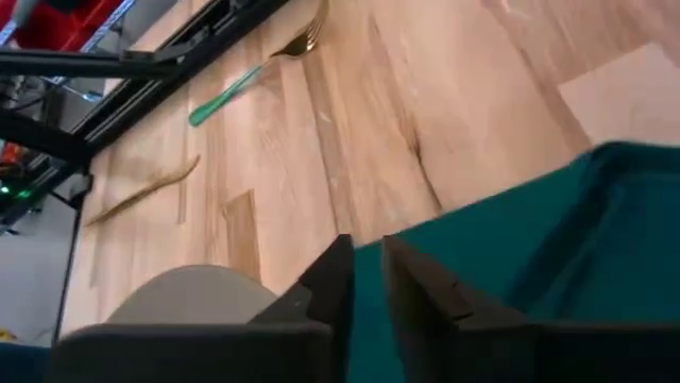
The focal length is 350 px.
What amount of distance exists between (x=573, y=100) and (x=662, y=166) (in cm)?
5.0

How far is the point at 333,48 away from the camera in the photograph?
0.951ft

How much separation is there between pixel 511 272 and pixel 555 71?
111 millimetres

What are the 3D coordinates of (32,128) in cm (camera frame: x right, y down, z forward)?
(-39.0, -8.1, 43.7)

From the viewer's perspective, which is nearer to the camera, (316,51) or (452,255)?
(452,255)

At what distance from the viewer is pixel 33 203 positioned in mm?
546

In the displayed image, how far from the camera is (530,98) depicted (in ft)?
0.614

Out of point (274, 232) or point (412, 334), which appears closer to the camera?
point (412, 334)

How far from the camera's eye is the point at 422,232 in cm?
19.3

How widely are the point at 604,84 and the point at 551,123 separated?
2.9 cm

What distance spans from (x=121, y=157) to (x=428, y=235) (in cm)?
43.3

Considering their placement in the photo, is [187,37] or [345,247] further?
[187,37]

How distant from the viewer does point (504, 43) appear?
0.206 meters

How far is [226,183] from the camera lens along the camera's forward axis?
31.1cm

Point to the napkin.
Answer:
(510,265)

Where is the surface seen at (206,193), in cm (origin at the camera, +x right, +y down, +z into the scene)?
(-12.3, 0.1, 32.3)

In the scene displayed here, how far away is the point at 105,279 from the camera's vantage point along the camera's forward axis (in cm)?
38.0

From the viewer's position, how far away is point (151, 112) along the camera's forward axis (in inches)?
17.56
